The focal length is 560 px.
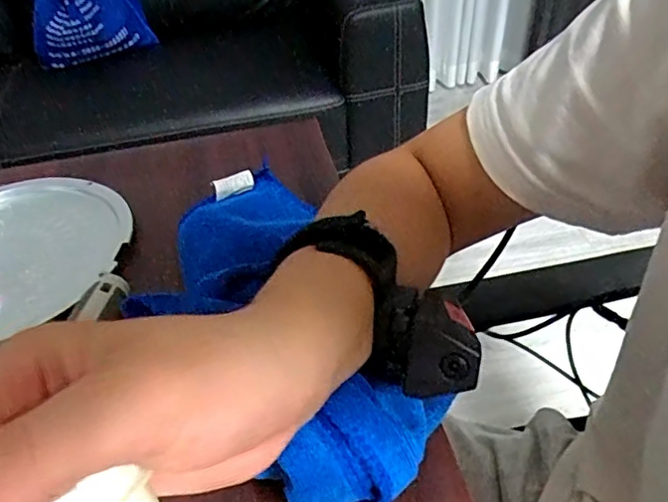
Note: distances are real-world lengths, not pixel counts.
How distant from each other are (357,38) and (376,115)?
220 mm

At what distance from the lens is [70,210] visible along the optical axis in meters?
0.44

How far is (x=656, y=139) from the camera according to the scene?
267 mm

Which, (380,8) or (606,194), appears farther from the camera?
(380,8)

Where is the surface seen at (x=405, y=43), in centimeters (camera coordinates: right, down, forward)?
(16.5, -48.8, 133.9)

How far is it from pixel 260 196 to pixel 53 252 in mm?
161

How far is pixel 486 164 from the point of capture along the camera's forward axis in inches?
12.74

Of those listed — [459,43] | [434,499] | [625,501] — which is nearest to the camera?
[434,499]

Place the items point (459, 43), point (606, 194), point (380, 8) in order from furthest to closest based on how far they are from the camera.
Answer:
point (459, 43) → point (380, 8) → point (606, 194)

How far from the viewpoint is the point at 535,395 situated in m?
1.20

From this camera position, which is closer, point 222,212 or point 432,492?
point 432,492

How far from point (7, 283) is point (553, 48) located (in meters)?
0.38

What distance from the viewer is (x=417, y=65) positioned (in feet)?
4.62

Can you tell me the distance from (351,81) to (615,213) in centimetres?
105.8

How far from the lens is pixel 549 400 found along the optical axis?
3.924 feet

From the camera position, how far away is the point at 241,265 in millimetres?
378

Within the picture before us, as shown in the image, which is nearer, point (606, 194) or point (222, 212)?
point (606, 194)

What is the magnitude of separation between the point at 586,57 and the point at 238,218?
0.23 m

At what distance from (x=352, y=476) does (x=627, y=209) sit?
0.680ft

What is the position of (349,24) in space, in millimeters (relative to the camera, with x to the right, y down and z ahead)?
(31, -484, 1211)

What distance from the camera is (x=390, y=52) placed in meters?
1.32

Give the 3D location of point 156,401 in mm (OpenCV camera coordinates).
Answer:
(-42, 35, 129)

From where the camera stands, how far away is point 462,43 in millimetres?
2143
